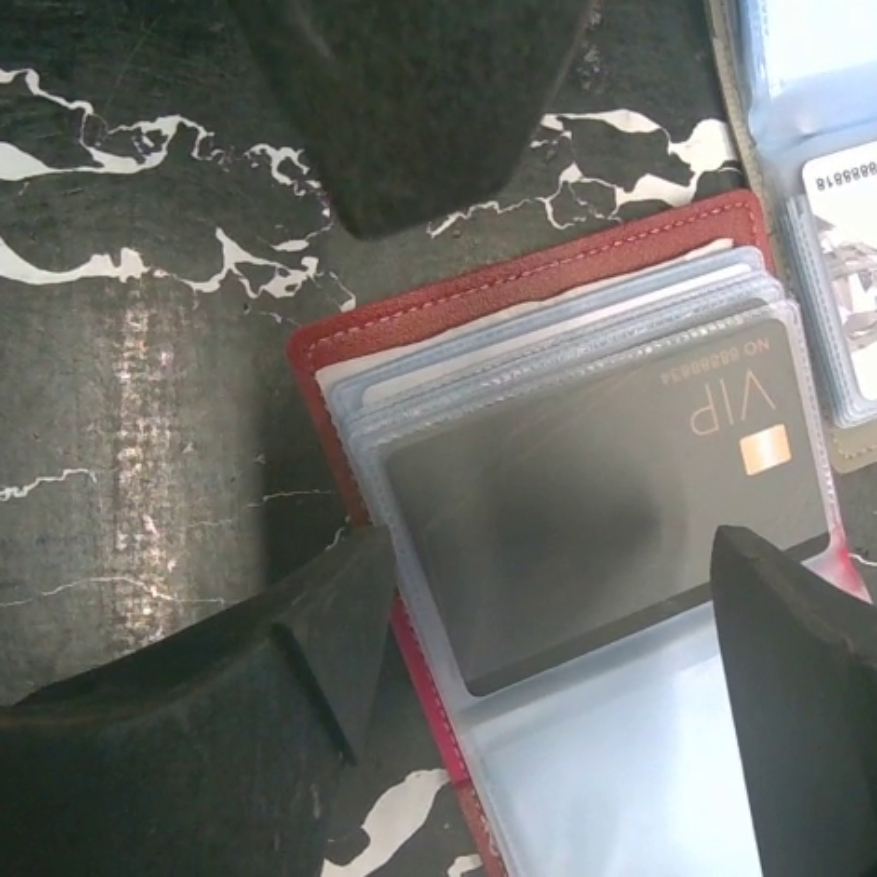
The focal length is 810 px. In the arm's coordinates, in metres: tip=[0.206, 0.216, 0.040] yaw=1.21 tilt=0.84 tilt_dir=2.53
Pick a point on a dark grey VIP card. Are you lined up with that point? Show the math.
Dark grey VIP card: at (568, 494)
Going straight down, the gripper lands at: (508, 525)
Error right in the picture ≈ 0.013 m
Error up in the picture ≈ 0.006 m
Picture right, in the arm's axes = (cos(yaw), sin(yaw)) = (cos(1.21), sin(1.21)) = (0.353, 0.936)
Picture up, in the arm's axes = (-sin(yaw), cos(yaw)) = (-0.936, 0.353)
Move = error right × picture right + error up × picture up = 0.013 × (0.353, 0.936) + 0.006 × (-0.936, 0.353) = (-0.001, 0.014) m
Target = tip + move = (0.206, 0.216) + (-0.001, 0.014) = (0.205, 0.230) m
Distance to move = √((-0.001)² + 0.014²) = 0.014 m
Lined up (within 0.02 m)? 0.014 < 0.02, so yes
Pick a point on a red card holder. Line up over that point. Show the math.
Red card holder: at (404, 319)
Going straight down, the gripper lands at: (508, 525)
Error right in the picture ≈ -0.018 m
Error up in the picture ≈ 0.040 m
Picture right, in the arm's axes = (cos(yaw), sin(yaw)) = (cos(1.21), sin(1.21)) = (0.353, 0.936)
Picture up, in the arm's axes = (-sin(yaw), cos(yaw)) = (-0.936, 0.353)
Move = error right × picture right + error up × picture up = -0.018 × (0.353, 0.936) + 0.040 × (-0.936, 0.353) = (-0.044, -0.003) m
Target = tip + move = (0.206, 0.216) + (-0.044, -0.003) = (0.162, 0.213) m
Distance to move = √((-0.044)² + (-0.003)²) = 0.044 m
Lined up before the move (within 0.02 m)? 0.044 ≥ 0.02, so no
